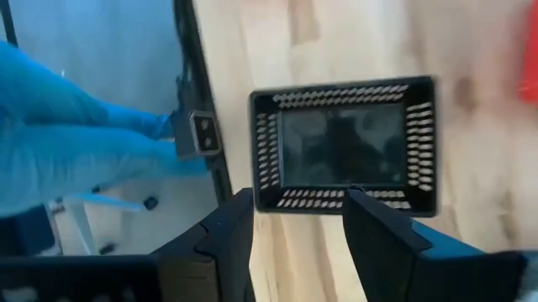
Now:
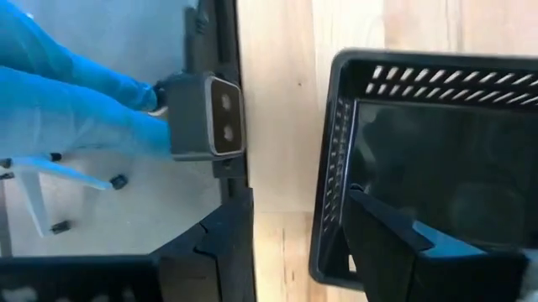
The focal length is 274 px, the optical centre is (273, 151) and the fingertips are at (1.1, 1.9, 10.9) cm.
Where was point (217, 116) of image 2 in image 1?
[199, 133]
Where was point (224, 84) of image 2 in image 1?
[202, 116]
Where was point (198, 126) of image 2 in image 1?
[190, 139]
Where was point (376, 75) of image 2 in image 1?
[276, 99]
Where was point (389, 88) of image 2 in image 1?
[293, 104]
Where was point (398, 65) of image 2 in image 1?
[288, 93]
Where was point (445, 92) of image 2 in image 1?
[327, 101]
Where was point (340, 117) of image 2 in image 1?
[262, 125]
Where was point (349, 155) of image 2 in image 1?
[282, 147]
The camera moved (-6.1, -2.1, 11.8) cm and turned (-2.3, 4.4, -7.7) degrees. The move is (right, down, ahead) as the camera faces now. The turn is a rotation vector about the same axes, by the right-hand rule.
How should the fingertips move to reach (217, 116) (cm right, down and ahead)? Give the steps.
Match in image 1: (199, 133)
Lens distortion: small
With the camera's turn undone = (199, 133) rotated by (2.3, -4.4, 7.7) degrees = (180, 110)
Shift in x = 180 - 217 = -37 px
Pixels from centre = 180 - 273 = -93 px
Depth = (focal length × move right - pixels from centre × move ahead) / shift = (274 × (-6.1) - (-93) × 11.8) / (-37) = (-1671.4 - (-1097.4)) / (-37) = -574 / (-37) = 15.5 cm
Right of the camera = (x - centre x) × depth / focal length = (217 - 273) × 15.5 / 274 = -3.2 cm
Down from the camera = (y - centre y) × depth / focal length = (116 - 151) × 15.5 / 274 = -2.0 cm
Offset = (right, down, depth) - fingertips = (-3.2, -2.0, 15.5) - (1.1, 1.9, 10.9) = (-4.3, -3.9, 4.6) cm
Between the fingers? no
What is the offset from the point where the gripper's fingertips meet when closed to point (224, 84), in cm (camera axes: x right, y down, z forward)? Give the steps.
Match in image 1: (202, 116)
Lens distortion: small
With the camera's turn undone = (202, 116) rotated by (2.3, -4.4, 7.7) degrees = (185, 93)
Shift in x = 185 - 224 = -39 px
Pixels from centre = 185 - 273 = -88 px
Depth = (focal length × move right - pixels from centre × move ahead) / shift = (274 × (-6.1) - (-88) × 11.8) / (-39) = (-1671.4 - (-1038.4)) / (-39) = -633 / (-39) = 16.2 cm
Right of the camera = (x - centre x) × depth / focal length = (224 - 273) × 16.2 / 274 = -2.9 cm
Down from the camera = (y - centre y) × depth / focal length = (84 - 151) × 16.2 / 274 = -4.0 cm
Offset = (right, down, depth) - fingertips = (-2.9, -4.0, 16.2) - (1.1, 1.9, 10.9) = (-4.0, -5.9, 5.3) cm
Between the fingers? no
